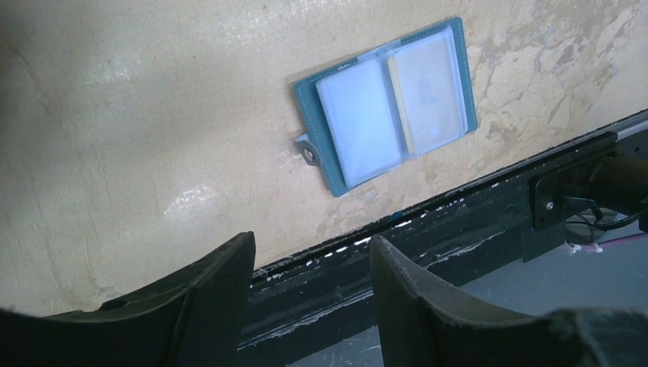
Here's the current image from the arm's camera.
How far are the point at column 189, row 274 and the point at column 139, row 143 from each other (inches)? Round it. The distance is about 7 inches.
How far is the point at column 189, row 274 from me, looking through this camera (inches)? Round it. The point at column 189, row 274 sits about 4 inches away.
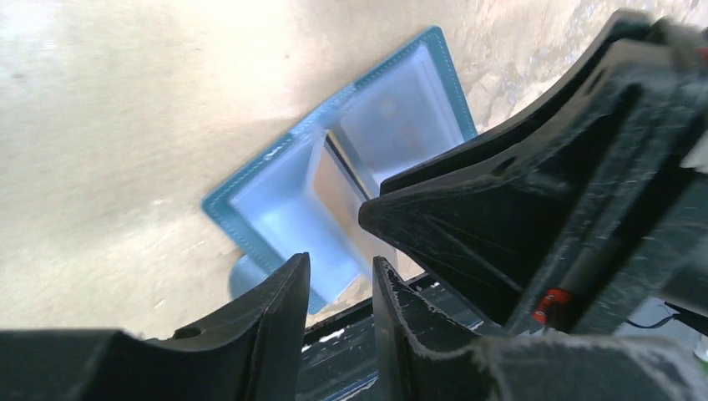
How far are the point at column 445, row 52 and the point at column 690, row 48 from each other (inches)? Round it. The distance is about 5 inches.
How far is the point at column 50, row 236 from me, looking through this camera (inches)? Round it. The point at column 50, row 236 sits about 6 inches away.
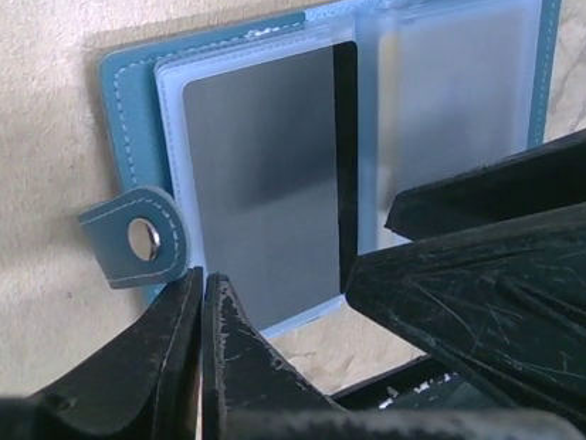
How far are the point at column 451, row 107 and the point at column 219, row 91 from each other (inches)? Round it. The distance is about 3 inches.
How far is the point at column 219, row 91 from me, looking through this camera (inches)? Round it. The point at column 219, row 91 sits about 6 inches away.
